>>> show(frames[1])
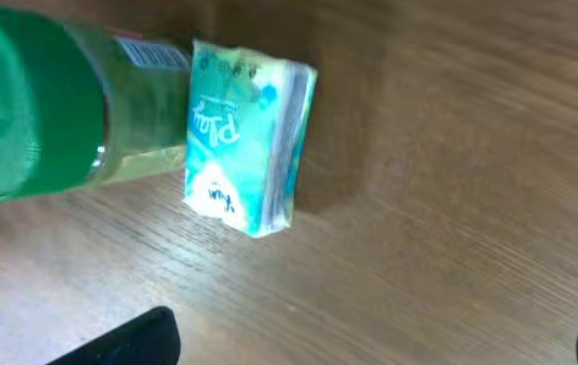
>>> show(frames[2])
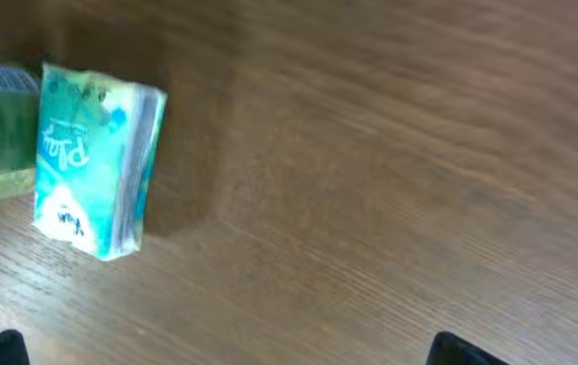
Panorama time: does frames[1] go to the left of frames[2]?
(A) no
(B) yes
(B) yes
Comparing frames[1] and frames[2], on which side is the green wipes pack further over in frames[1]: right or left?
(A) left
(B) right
(B) right
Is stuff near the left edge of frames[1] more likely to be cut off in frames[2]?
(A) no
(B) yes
(B) yes
